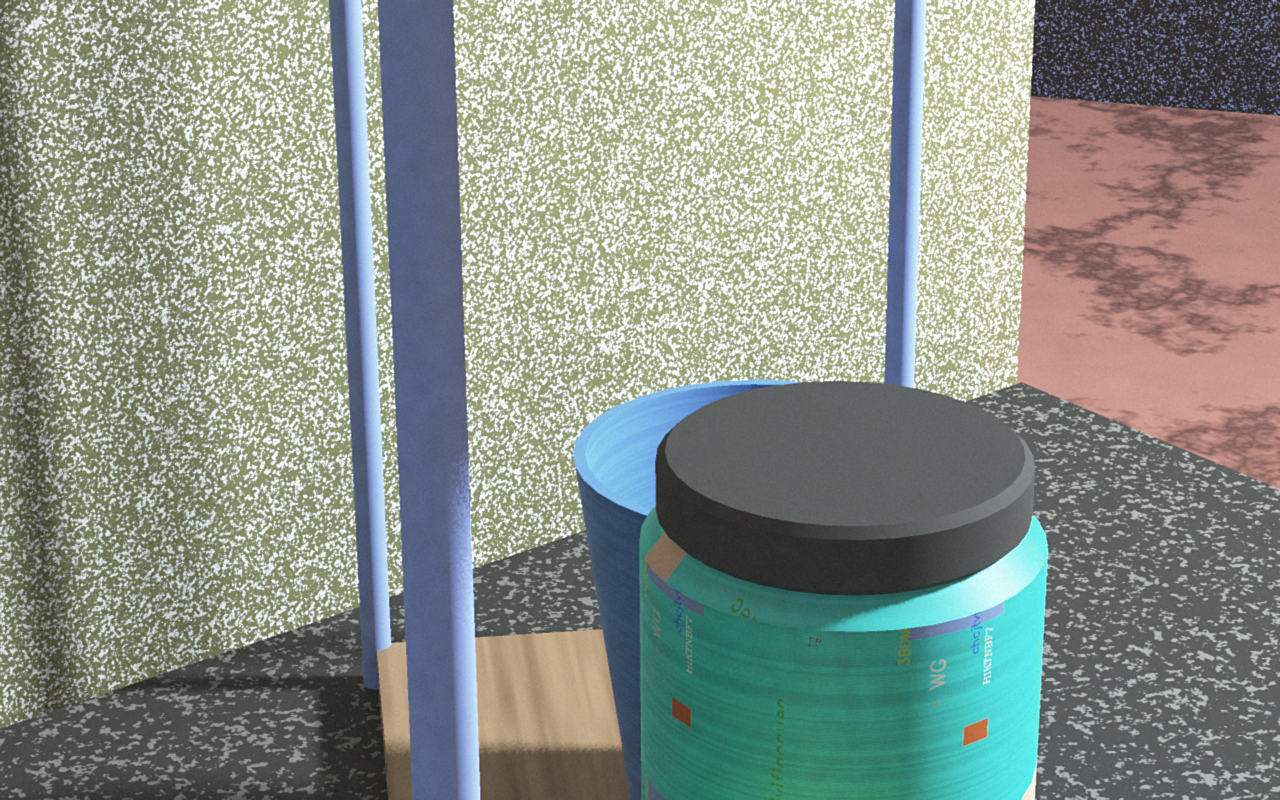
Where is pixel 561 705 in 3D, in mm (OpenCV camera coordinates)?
(-22, 84, 791)

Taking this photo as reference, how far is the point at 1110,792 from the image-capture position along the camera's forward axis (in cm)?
77.0

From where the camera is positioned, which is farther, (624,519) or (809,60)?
(809,60)

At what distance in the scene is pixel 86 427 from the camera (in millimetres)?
811

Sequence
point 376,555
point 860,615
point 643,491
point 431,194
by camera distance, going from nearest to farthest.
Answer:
1. point 431,194
2. point 860,615
3. point 643,491
4. point 376,555

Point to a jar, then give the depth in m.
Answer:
(841, 600), 0.557 m

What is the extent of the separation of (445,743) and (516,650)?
1.547 feet

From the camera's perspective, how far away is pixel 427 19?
1.035 ft

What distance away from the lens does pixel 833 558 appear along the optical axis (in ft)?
1.811

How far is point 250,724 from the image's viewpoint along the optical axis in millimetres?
808

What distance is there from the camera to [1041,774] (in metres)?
0.779

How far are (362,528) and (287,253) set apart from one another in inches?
3.45

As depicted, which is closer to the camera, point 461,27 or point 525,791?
point 525,791

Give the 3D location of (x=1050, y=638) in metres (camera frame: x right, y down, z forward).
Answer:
(0.122, 0.071, 0.852)

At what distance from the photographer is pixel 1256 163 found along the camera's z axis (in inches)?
129.41

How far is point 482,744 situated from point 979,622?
0.240 m

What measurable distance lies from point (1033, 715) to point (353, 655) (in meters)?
0.303

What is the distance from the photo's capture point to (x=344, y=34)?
75.1cm
